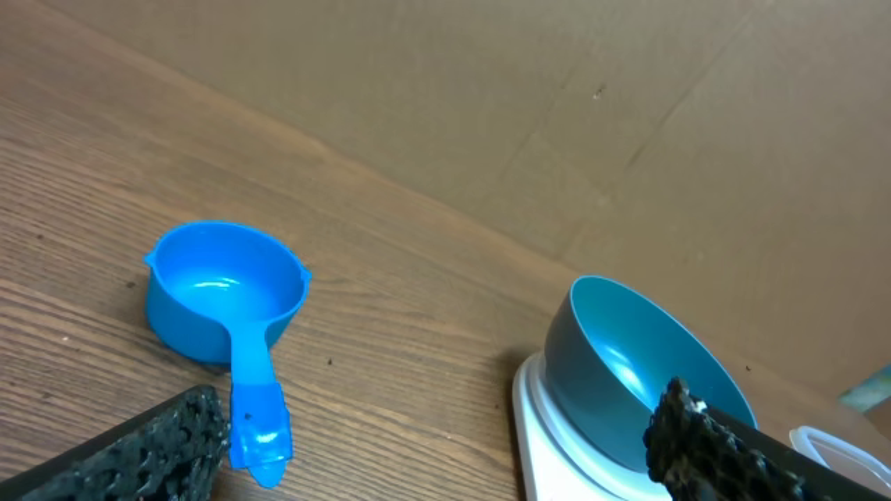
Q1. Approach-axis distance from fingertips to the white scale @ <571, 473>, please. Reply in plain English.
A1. Along the gripper's pointing direction, the white scale @ <571, 473> lies ahead of the fingertips by 14.2 cm.

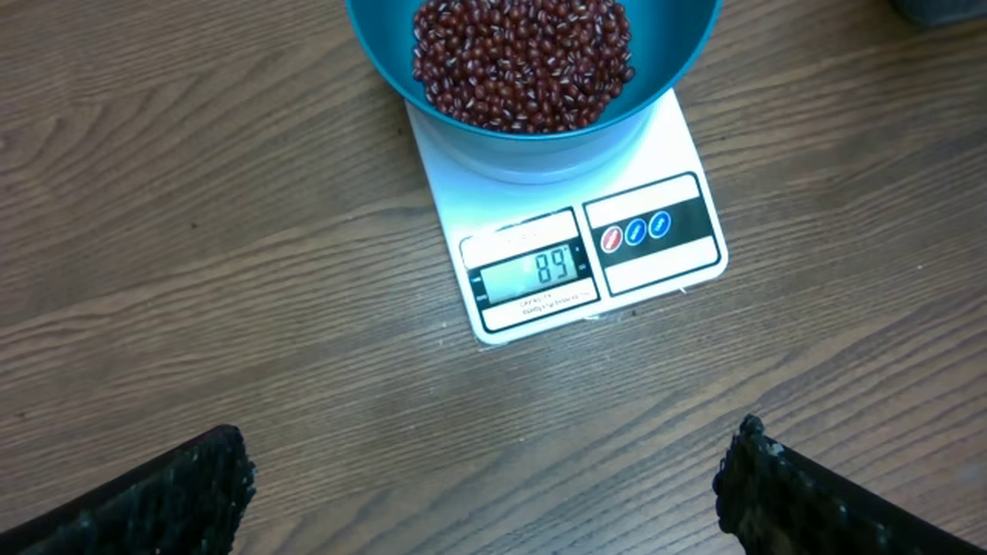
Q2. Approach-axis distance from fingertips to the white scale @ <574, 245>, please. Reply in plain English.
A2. Along the gripper's pointing direction, the white scale @ <574, 245> lies ahead of the fingertips by 19.1 cm.

